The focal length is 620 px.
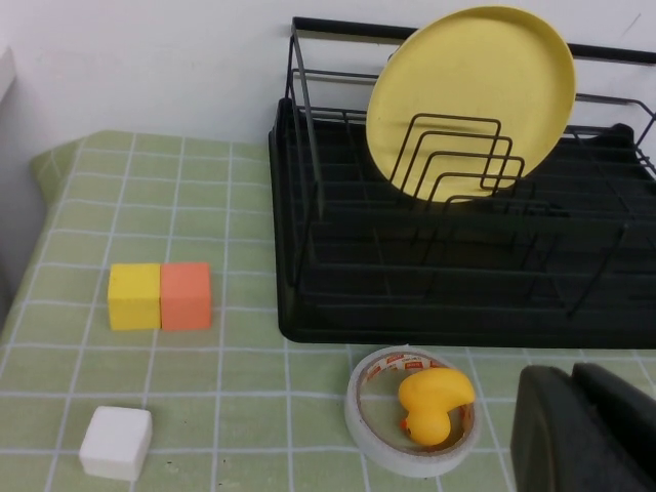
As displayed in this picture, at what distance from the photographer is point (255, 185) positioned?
64.6cm

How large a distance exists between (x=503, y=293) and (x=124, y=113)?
456 mm

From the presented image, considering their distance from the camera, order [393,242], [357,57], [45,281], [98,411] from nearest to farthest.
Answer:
[98,411] → [45,281] → [393,242] → [357,57]

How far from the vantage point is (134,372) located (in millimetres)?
451

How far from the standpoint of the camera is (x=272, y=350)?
48.5cm

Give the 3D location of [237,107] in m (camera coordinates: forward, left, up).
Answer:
(0.703, 0.099, 0.167)

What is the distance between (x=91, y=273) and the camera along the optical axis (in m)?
0.52

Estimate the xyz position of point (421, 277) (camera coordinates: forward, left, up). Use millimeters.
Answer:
(536, -84, -20)

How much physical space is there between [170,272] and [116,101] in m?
0.30

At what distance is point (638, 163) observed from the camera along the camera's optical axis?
0.74 m

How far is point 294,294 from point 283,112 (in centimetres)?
27.8

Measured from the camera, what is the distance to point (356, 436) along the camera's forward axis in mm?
431

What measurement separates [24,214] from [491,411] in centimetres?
61.7

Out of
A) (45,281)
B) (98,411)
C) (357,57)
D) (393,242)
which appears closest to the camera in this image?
(98,411)

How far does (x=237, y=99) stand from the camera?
0.70 m

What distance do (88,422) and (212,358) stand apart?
9.7 centimetres

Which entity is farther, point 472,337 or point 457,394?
point 472,337

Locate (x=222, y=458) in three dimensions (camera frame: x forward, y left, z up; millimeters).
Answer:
(411, 67, -135)

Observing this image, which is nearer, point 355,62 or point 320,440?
point 320,440

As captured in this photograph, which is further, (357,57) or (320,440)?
(357,57)

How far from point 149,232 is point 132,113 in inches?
7.89

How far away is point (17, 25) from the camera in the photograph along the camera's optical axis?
626 mm

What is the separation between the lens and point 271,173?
66.3 centimetres
